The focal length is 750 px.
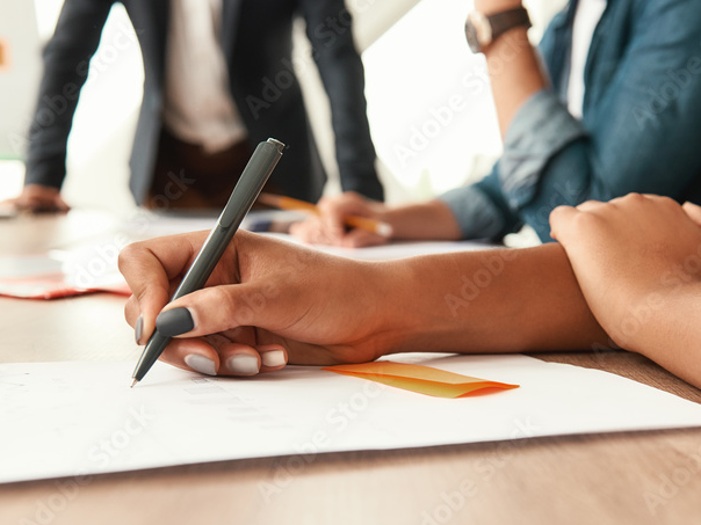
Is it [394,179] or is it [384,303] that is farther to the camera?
[394,179]

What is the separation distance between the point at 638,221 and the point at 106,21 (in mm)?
1754

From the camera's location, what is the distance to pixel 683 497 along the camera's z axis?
0.81 feet

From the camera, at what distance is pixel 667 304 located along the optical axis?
0.41 meters

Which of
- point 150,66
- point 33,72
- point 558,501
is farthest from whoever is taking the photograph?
point 33,72

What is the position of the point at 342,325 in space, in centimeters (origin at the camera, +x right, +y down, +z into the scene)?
(0, 4, 44)

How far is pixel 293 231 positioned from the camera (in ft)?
3.61

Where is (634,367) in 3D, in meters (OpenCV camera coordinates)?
(0.17, 0.06, 0.45)

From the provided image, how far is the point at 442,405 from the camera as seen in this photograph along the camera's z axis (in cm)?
35

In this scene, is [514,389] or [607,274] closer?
[514,389]

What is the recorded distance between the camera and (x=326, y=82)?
1819 millimetres

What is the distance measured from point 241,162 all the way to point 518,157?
4.17ft

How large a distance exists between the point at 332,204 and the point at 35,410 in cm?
75

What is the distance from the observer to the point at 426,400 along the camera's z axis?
1.19ft

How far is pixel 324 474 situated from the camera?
0.27 metres

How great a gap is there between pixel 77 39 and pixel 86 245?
93 centimetres

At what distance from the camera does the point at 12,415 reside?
327mm

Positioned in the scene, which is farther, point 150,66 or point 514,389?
point 150,66

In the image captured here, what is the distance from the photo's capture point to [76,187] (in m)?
4.05

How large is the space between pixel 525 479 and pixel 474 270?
253 millimetres

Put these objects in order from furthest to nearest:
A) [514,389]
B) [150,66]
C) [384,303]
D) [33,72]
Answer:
1. [33,72]
2. [150,66]
3. [384,303]
4. [514,389]

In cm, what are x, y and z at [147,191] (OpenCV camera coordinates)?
(-56, -19, 210)

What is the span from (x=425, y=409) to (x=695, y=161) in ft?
2.67
